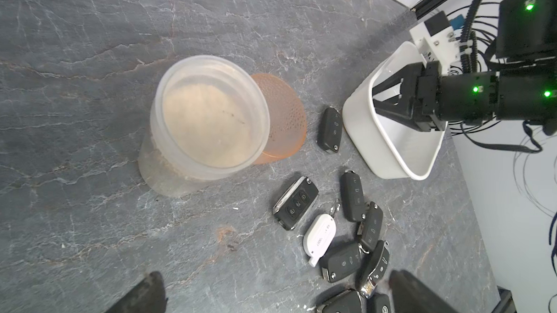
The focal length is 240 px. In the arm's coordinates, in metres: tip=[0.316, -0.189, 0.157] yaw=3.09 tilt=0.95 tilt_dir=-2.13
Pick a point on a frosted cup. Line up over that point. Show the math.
Frosted cup: pixel (210, 118)
Going straight down, the gripper lands at: (182, 253)
Error right in the picture ≈ -0.024 m (as if seen from straight overhead; perspective puts the point's pixel right of the landing spot)
Error up in the picture ≈ 0.072 m
Picture right, in the arm's axes = (cos(yaw), sin(yaw)) = (cos(3.09), sin(3.09)) = (-0.999, 0.052)
Picture up, in the arm's axes = (-sin(yaw), cos(yaw)) = (-0.052, -0.999)
Move = error right × picture right + error up × picture up = -0.024 × (-0.999, 0.052) + 0.072 × (-0.052, -0.999) = (0.020, -0.073) m
Goal = tip + move = (0.316, -0.189) + (0.020, -0.073) = (0.336, -0.262) m
Length of the move = √(0.020² + (-0.073)²) = 0.076 m
Lined up before moving (within 0.02 m)? 0.076 ≥ 0.02, so no
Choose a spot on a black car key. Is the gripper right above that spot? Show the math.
Black car key: pixel (340, 311)
Going straight down, the gripper lands at: (182, 253)
Error right in the picture ≈ 0.176 m
Error up in the picture ≈ -0.064 m
Picture right, in the arm's axes = (cos(yaw), sin(yaw)) = (cos(3.09), sin(3.09)) = (-0.999, 0.052)
Picture up, in the arm's axes = (-sin(yaw), cos(yaw)) = (-0.052, -0.999)
Move = error right × picture right + error up × picture up = 0.176 × (-0.999, 0.052) + (-0.064) × (-0.052, -0.999) = (-0.172, 0.073) m
Goal = tip + move = (0.316, -0.189) + (-0.172, 0.073) = (0.144, -0.116) m
Length of the move = √((-0.172)² + 0.073²) = 0.187 m
Lined up (within 0.02 m)? 0.187 ≥ 0.02, so no
